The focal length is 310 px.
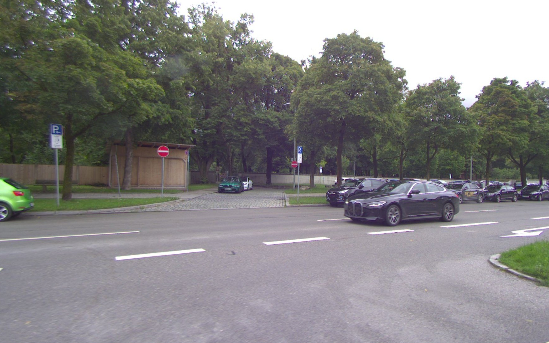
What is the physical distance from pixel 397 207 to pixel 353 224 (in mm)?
1798

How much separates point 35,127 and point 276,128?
23.7 m

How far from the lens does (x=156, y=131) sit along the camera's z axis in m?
22.4

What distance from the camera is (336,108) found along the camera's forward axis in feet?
60.3

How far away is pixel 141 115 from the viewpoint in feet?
59.8

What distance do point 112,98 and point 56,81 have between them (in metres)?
2.29

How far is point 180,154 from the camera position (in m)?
28.3

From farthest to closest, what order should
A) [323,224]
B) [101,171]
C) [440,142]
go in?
[101,171] → [440,142] → [323,224]

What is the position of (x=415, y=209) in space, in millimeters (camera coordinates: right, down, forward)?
(4755, 1231, 10274)

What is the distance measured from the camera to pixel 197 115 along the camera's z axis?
3968cm

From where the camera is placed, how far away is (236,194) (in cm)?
2205

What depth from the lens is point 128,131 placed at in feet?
72.9

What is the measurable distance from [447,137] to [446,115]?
2535mm

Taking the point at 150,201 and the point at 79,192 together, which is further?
the point at 79,192

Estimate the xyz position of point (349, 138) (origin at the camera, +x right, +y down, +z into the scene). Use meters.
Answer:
(5.19, -2.21, 21.18)

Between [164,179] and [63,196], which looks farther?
[164,179]

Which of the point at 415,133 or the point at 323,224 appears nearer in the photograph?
the point at 323,224

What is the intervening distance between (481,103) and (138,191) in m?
30.9

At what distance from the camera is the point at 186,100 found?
2472 cm

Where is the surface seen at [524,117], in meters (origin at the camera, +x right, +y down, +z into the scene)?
(22.99, -4.81, 27.72)

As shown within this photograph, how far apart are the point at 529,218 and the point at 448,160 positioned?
73918 millimetres

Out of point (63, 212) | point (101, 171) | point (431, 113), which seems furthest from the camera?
point (101, 171)

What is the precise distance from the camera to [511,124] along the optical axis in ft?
88.7
